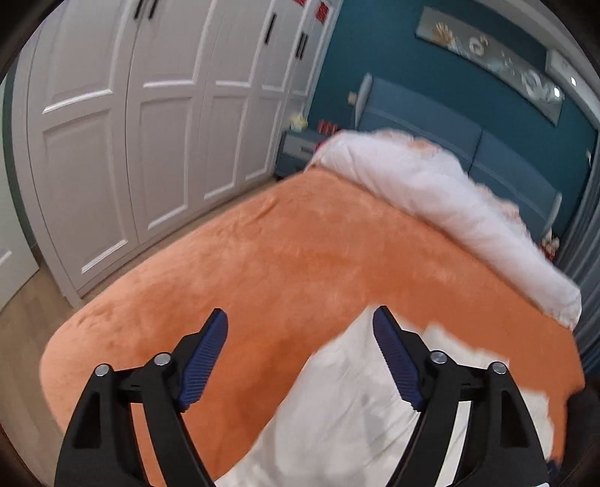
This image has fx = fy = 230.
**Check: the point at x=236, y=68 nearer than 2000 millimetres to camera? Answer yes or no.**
yes

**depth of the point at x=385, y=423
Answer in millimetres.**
approximately 206 millimetres

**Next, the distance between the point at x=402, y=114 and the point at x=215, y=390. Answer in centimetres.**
approximately 176.9 centimetres

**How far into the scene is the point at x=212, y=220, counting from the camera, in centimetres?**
approximately 48.2 centimetres

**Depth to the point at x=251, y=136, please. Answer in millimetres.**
approximately 1296 millimetres

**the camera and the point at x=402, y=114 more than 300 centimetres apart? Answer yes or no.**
no

